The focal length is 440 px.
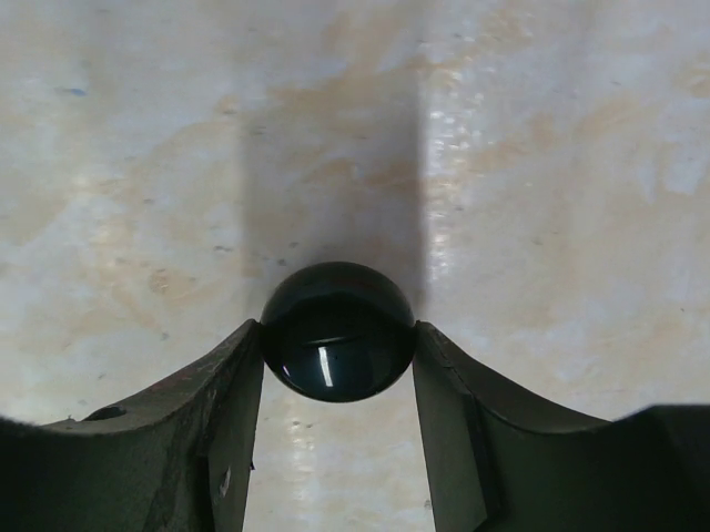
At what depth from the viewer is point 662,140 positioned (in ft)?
0.430

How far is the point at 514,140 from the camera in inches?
5.13

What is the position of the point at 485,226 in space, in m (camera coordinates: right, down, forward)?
(0.043, -0.014, 0.143)

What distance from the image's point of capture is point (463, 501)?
0.282 feet

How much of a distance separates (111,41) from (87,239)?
0.203ft

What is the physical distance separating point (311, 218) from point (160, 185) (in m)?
0.048

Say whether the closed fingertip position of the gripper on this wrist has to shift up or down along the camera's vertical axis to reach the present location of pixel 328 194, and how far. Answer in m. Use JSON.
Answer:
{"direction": "up", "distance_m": 0.044}

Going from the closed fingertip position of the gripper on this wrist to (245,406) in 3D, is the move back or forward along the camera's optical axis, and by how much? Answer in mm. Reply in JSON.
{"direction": "back", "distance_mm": 34}

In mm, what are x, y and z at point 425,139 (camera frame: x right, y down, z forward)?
(21, -39, 130)

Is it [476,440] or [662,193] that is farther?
[662,193]

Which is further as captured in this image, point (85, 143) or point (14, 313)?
point (14, 313)

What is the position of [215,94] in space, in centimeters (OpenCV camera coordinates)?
(-3.9, -5.0, 12.3)

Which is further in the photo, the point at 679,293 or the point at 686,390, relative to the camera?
the point at 686,390

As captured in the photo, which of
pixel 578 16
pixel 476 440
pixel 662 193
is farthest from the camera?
pixel 662 193

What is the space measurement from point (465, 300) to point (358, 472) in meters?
0.097

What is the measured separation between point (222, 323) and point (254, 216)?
0.143ft

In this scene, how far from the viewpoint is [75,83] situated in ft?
0.395

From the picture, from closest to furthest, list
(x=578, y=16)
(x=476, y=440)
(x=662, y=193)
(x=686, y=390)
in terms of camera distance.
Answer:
(x=476, y=440), (x=578, y=16), (x=662, y=193), (x=686, y=390)

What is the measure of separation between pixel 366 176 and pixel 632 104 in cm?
8.1

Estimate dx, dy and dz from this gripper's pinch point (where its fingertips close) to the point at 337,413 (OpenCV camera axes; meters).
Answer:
(-0.003, 0.039, 0.029)

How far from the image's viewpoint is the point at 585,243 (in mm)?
146

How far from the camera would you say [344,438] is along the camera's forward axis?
0.185 m

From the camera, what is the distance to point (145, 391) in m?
0.087

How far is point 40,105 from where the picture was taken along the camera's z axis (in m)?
0.123

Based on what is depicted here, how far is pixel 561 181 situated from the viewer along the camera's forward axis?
5.37 inches

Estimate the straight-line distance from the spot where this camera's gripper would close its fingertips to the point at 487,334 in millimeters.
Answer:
55

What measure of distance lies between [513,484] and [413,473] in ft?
0.485
